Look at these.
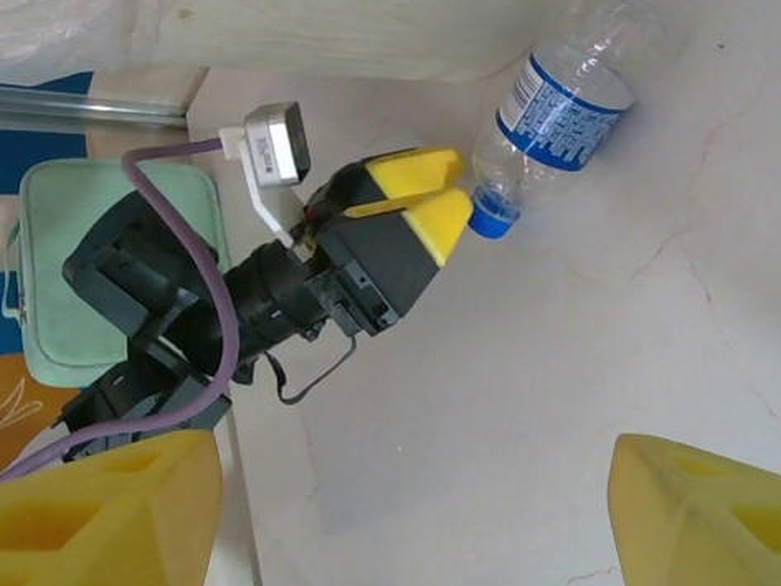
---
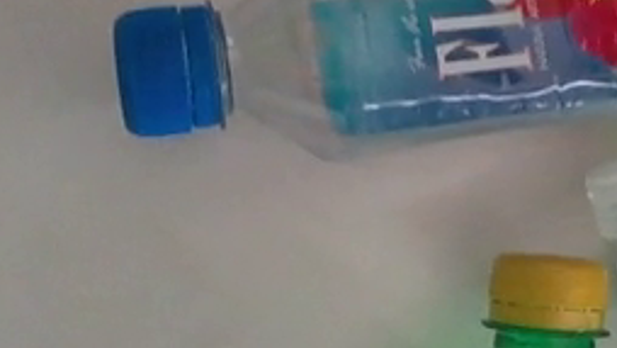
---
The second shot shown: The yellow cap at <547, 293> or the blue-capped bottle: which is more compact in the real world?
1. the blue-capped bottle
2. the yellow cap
2. the yellow cap
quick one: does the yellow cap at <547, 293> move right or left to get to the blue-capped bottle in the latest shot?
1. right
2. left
2. left
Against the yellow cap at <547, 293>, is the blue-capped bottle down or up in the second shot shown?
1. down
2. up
2. up
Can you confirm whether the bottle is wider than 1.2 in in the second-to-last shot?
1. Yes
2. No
1. Yes
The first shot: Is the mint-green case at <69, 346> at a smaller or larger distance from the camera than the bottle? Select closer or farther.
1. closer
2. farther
2. farther
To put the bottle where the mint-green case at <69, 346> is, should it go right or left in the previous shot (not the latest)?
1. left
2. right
1. left
